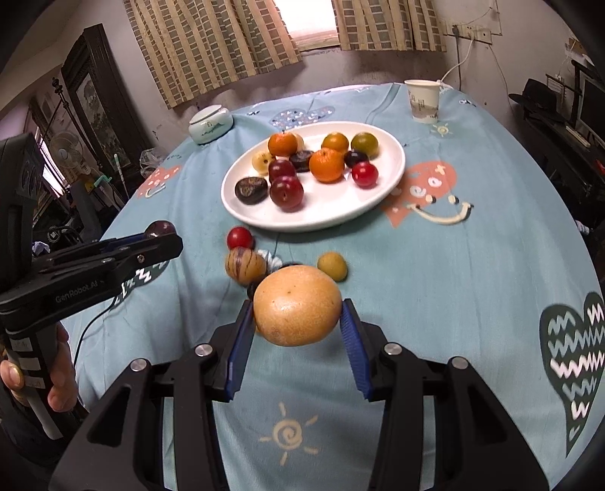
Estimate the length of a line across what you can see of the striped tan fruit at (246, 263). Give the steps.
Physical size ≈ 3.3 cm
Edges: (234, 280), (255, 252)
Size in pixels = √((255 − 234)² + (280 − 252)²) = 35 px
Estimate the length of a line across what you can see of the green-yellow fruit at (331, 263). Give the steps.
Physical size ≈ 2.8 cm
Edges: (321, 255), (346, 274)
Size in pixels = √((346 − 321)² + (274 − 255)²) = 31 px
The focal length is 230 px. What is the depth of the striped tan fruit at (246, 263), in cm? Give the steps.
Depth = focal length × physical size ÷ size in pixels = 230 × 3.3 ÷ 35 = 21.7 cm
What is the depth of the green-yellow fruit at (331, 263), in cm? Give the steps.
Depth = focal length × physical size ÷ size in pixels = 230 × 2.8 ÷ 31 = 20.8 cm
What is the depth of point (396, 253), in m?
0.21
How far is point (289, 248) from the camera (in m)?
0.25
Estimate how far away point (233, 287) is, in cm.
24.0
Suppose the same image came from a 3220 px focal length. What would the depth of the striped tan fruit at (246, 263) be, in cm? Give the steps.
Depth = focal length × physical size ÷ size in pixels = 3220 × 3.3 ÷ 35 = 303.6 cm
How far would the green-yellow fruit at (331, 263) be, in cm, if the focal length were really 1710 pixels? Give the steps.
Depth = focal length × physical size ÷ size in pixels = 1710 × 2.8 ÷ 31 = 154.5 cm
